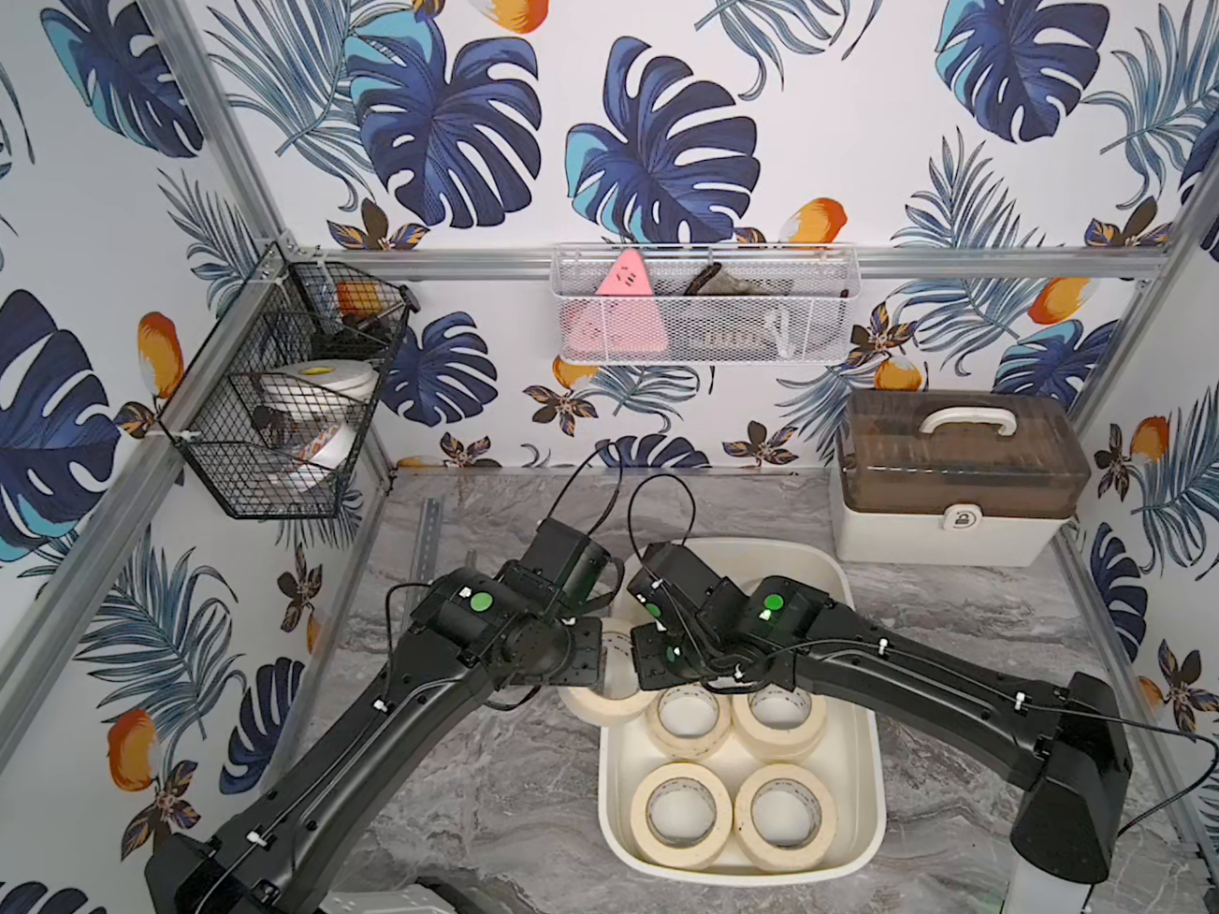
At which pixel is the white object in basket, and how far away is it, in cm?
(306, 406), 82.2 cm
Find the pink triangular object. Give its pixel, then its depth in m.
(624, 318), 0.886 m
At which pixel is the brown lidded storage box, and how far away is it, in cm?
(965, 480), 98.4 cm
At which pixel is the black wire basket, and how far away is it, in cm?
(269, 418), 95.8 cm
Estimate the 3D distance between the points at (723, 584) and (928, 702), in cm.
19.4
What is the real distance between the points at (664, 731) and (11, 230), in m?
0.80
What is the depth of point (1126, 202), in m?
0.90
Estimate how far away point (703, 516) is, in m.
1.17
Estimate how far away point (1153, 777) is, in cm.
91.1
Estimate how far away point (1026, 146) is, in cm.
85.1
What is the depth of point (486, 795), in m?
0.88
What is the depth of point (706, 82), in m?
0.80
